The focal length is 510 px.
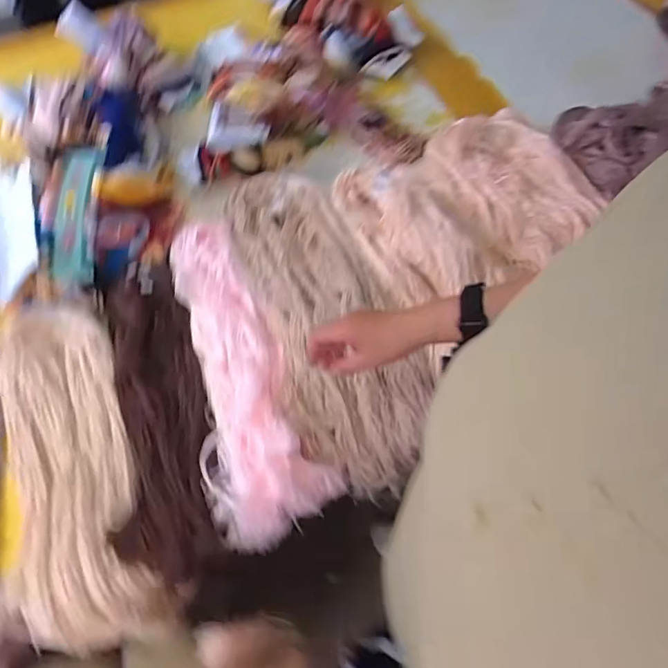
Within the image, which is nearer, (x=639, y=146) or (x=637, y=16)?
(x=639, y=146)

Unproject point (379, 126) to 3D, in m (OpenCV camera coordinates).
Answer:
(0.092, -0.416, 1.016)

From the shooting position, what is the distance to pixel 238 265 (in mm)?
826

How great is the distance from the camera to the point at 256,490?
25.82 inches

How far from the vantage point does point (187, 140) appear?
1161mm

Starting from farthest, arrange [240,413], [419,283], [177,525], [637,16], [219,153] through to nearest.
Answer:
[637,16] → [219,153] → [419,283] → [240,413] → [177,525]

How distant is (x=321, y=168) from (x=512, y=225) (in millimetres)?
405

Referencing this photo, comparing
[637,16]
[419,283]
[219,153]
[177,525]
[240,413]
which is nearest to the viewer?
[177,525]

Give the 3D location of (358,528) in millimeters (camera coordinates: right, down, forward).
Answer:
(61, 485, 1259)

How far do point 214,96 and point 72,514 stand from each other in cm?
79.8

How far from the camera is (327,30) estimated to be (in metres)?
1.155

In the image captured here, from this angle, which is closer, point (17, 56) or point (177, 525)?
point (177, 525)

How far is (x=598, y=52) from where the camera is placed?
1454 millimetres

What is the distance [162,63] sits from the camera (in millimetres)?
1122

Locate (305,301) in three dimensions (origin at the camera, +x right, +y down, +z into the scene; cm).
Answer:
(-4.5, -5.0, 78.4)

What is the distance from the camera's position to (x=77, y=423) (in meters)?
0.723

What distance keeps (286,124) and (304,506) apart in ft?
2.329

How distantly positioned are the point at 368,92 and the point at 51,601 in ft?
3.502

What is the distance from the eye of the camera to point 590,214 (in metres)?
0.867

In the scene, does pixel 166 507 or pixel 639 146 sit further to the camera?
pixel 639 146

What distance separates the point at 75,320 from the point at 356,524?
82.6 cm

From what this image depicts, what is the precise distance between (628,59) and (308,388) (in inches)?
57.85

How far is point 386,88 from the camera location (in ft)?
3.726
